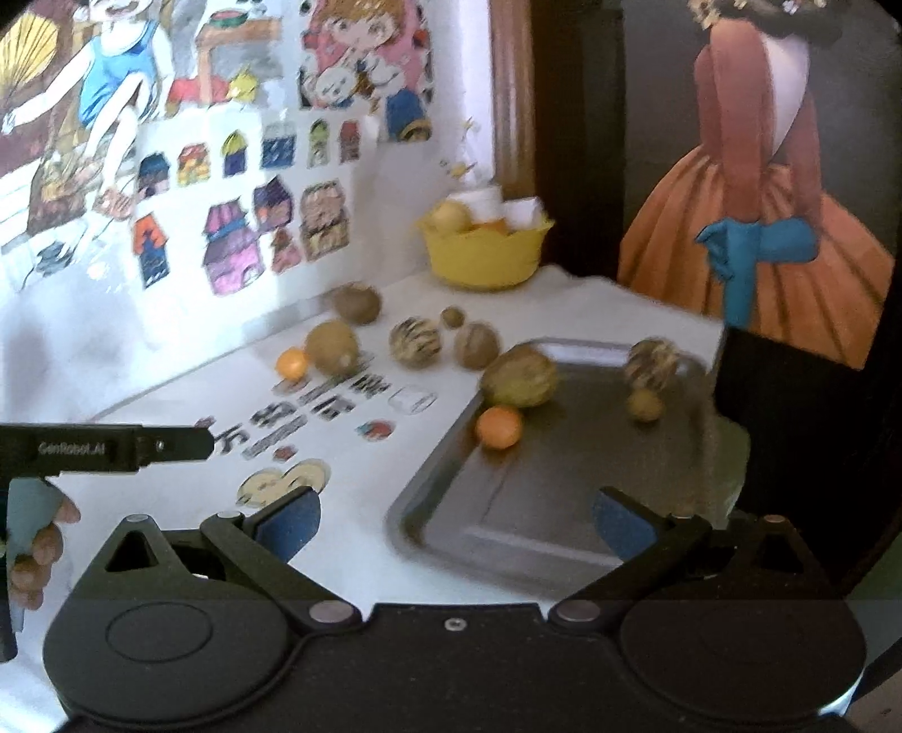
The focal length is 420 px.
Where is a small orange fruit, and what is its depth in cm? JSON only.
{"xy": [499, 426], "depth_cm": 31.2}
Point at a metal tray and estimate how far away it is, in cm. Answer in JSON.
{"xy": [508, 517], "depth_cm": 26.3}
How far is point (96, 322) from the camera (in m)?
0.326
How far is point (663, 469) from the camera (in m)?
0.279
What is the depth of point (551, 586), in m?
0.211
